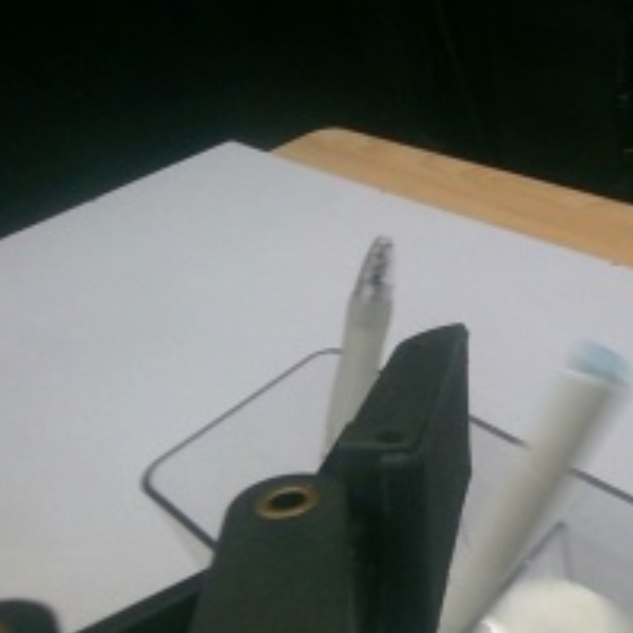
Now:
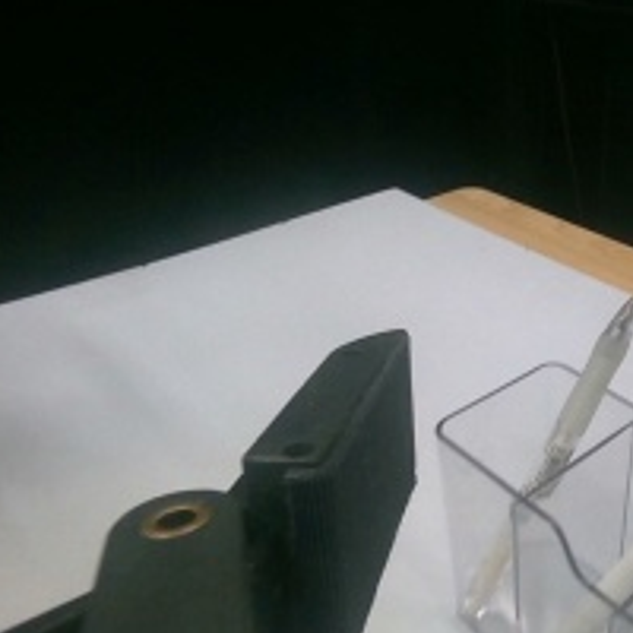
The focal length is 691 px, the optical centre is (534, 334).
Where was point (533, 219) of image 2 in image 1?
[396, 155]
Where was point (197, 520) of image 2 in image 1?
on the gripper
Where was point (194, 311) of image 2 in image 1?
out of view
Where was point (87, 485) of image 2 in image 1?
out of view
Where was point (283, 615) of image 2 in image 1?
on the gripper
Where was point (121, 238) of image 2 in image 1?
out of view
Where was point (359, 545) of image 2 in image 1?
on the gripper
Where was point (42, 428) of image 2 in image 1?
out of view
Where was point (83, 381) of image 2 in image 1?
out of view
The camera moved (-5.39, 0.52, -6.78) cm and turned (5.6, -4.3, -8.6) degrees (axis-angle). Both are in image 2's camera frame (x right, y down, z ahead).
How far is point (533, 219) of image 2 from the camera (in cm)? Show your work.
Same point in image 1: (396, 155)
Lens distortion: small
Corrected for the turn = (396, 155) rotated by (-5.6, 4.3, 8.6) degrees = (474, 213)
Disparity in x = 474 - 533 = -59 px
Pixels from centre = 474 - 534 = -60 px
Depth = (focal length * move right - pixels from centre * move ahead) / disparity = (691 * (-5.39) - (-60) * (-6.78)) / (-59) = (-3724.49 - 406.8) / (-59) = -4131.29 / (-59) = 70.0 cm
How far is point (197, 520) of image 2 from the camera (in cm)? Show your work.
Same point in image 1: it moves with the camera, so can't triangulate
Estimated depth ~ 6.1 cm
